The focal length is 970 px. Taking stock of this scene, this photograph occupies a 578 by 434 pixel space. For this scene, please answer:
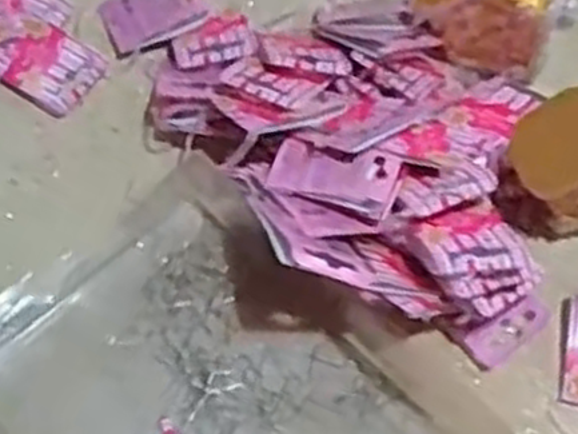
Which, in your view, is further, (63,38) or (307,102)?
(63,38)

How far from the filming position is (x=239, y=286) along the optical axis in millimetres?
500

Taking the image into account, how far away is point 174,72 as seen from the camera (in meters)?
0.542

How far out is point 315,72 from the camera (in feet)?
1.725

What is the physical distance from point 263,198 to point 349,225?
1.68 inches

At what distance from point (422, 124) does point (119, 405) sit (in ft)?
0.686

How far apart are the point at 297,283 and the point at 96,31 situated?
0.197 meters

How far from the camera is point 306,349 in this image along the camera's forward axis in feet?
1.589

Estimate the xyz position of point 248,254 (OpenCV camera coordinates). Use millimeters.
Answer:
(-21, 20, 507)

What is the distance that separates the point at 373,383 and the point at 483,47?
0.673ft

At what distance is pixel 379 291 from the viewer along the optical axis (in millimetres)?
455

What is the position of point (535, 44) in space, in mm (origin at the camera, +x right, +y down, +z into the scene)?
(130, -91, 552)

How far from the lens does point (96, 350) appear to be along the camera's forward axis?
0.467m

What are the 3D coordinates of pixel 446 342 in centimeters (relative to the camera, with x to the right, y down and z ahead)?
(7.8, 6.3, 49.3)

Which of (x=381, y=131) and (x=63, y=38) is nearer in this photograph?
(x=381, y=131)

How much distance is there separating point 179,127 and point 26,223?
9.7 cm

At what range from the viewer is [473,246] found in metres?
0.470

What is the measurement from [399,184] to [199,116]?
0.373ft

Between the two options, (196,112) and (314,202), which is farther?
(196,112)

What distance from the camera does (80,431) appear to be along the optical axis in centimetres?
44.5

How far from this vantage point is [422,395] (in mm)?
473
